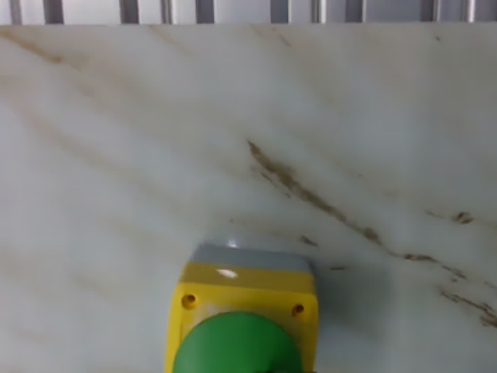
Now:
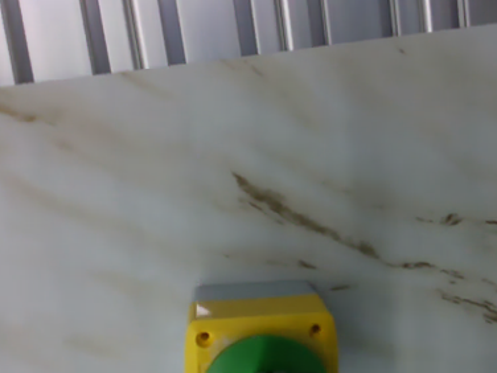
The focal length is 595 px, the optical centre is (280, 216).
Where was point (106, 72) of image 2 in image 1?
[134, 22]
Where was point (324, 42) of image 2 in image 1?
[359, 19]
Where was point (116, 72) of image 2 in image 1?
[145, 23]
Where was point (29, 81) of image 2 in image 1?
[59, 22]
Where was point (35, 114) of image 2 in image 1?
[61, 56]
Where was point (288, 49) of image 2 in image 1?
[320, 21]
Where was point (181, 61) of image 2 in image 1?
[210, 20]
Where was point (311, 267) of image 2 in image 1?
[312, 244]
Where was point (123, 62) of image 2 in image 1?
[152, 15]
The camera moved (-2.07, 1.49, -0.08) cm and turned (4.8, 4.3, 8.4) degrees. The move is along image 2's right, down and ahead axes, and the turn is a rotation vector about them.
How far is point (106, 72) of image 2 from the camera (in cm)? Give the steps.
Match in image 1: (134, 22)
Lens distortion: small
Without the rotation = (134, 22) rotated by (-4.8, -4.3, -8.4) degrees = (66, 98)
Shift in x = 66 − 106 = -40 px
Pixels from centre = 66 − 280 = -214 px
Depth = (focal length × move right − pixels from centre × move ahead) ÷ shift = (595 × (-2.07) − (-214) × (-0.08)) ÷ (-40) = (-1231.65 − 17.12) ÷ (-40) = -1248.77 ÷ (-40) = 31.2 cm
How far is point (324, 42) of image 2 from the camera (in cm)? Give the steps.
Match in image 1: (359, 19)
Lens distortion: small
Without the rotation = (359, 19) rotated by (-4.8, -4.3, -8.4) degrees = (288, 68)
Shift in x = 288 − 324 = -36 px
Pixels from centre = 288 − 280 = 8 px
Depth = (focal length × move right − pixels from centre × move ahead) ÷ shift = (595 × (-2.07) − 8 × (-0.08)) ÷ (-36) = (-1231.65 − (-0.64)) ÷ (-36) = -1231.01 ÷ (-36) = 34.2 cm
